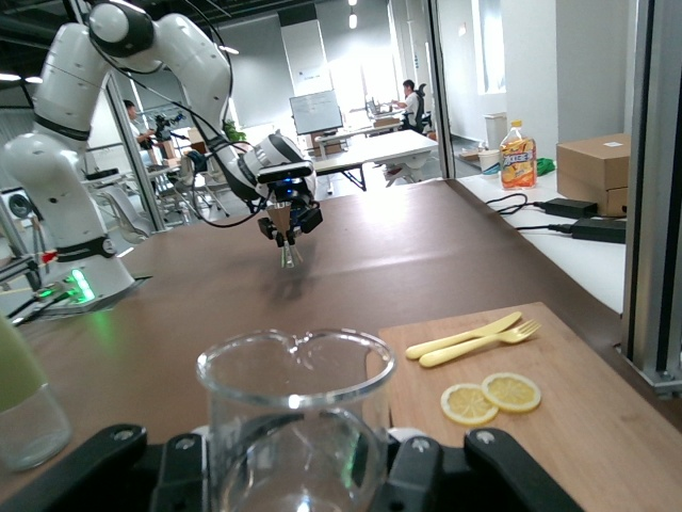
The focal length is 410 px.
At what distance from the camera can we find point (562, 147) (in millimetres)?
1073

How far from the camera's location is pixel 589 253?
0.748 meters

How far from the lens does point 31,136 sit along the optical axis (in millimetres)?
836

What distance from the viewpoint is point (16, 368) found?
468mm

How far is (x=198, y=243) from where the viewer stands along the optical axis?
1348mm

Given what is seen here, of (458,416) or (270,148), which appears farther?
(270,148)

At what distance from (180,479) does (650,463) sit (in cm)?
38.3

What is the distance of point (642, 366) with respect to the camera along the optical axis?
435 millimetres

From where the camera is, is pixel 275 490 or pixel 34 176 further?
pixel 34 176

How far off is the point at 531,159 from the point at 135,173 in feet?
4.612

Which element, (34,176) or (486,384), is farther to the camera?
(34,176)

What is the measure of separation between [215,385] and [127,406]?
0.553 meters

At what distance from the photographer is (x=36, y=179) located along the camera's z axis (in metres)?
0.829

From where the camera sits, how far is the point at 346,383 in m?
0.141

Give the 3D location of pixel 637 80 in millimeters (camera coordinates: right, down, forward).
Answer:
(262, -158, 363)

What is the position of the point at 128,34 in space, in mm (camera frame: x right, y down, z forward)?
(-442, -458, 838)

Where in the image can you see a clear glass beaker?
(296, 426)

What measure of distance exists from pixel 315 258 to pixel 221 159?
32.1cm
